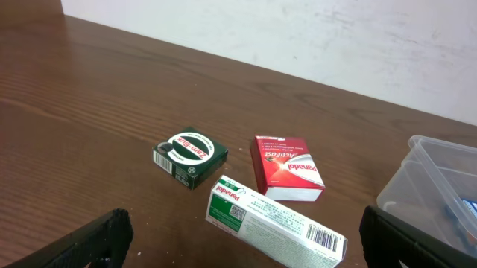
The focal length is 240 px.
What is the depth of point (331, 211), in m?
0.29
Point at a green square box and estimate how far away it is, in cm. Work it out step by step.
Position in the image: (189, 155)
Opposite edges: (169, 139), (212, 172)
Size in pixels = sqrt((212 - 169)**2 + (172 - 139)**2) = 54 px
True size ~ 6.5 cm
Depth = focal length * true size / size in pixels = 240 * 6.5 / 54 = 28.9 cm
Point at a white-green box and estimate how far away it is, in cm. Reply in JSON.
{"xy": [292, 238], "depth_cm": 20.0}
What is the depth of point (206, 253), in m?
0.22
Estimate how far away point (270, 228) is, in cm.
20.7
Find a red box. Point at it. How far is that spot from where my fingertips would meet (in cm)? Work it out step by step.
Where the fingertips would meet: at (238, 220), depth ~ 9.5 cm
Red box: at (287, 175), depth ~ 28.1 cm
Forward = object depth - fingertip depth = 28.1 - 9.5 = 18.6 cm
Right of the fingertips ~ 5.5 cm
Down from the fingertips ~ 1.3 cm
Distance = sqrt(forward**2 + right**2 + down**2) = sqrt(18.6**2 + 5.5**2 + 1.3**2) = 19.4 cm
